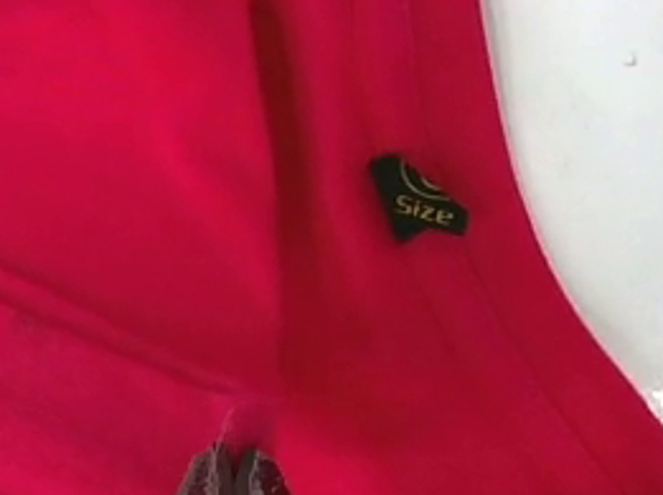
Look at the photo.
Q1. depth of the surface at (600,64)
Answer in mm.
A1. ~189 millimeters

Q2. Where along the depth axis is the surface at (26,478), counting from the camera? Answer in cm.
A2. ~19.6 centimeters

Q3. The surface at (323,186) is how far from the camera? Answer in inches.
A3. ~7.4 inches

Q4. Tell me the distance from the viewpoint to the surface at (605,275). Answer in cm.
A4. ~18.5 centimeters

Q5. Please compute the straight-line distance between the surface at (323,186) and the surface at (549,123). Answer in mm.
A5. ~43 millimeters

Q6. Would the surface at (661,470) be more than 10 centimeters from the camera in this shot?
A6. Yep

